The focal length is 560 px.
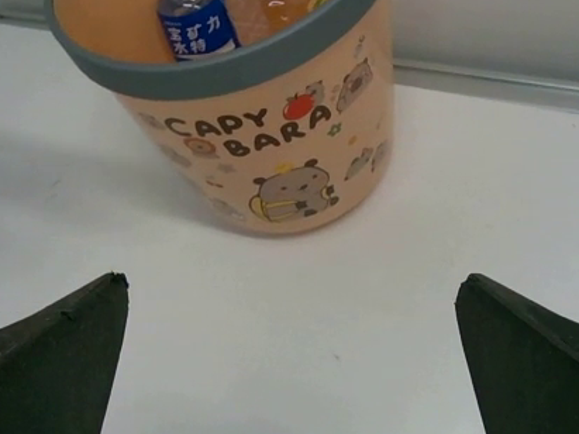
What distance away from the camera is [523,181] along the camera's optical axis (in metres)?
0.495

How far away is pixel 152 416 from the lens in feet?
1.546

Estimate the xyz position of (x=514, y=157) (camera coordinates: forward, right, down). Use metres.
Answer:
(0.510, 0.210, -0.056)

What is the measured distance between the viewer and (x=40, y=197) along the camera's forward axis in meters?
0.625

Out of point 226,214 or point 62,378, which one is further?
point 226,214

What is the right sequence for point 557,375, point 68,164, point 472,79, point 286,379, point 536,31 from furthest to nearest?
1. point 68,164
2. point 472,79
3. point 536,31
4. point 286,379
5. point 557,375

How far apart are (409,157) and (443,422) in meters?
0.245

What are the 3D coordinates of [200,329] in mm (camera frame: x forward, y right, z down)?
(500, -79, 100)

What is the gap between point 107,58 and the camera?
0.324 meters

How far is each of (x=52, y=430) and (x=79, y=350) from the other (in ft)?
0.057

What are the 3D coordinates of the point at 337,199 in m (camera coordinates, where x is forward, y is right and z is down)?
(0.478, 0.041, -0.015)

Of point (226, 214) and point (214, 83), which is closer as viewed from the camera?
point (214, 83)

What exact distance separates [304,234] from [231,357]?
129mm

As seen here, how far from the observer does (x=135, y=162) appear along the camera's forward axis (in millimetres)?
616

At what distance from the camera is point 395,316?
46.3 cm

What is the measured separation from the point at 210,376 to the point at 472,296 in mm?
376

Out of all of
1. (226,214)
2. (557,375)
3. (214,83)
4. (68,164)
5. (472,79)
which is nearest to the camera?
(557,375)

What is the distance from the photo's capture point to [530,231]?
1.545 feet

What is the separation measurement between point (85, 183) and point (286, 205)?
0.909 ft

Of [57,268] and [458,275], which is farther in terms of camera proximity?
[57,268]

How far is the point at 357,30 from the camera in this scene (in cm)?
33.8

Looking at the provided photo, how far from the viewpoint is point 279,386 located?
45.8cm

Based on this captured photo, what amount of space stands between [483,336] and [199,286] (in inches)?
16.37
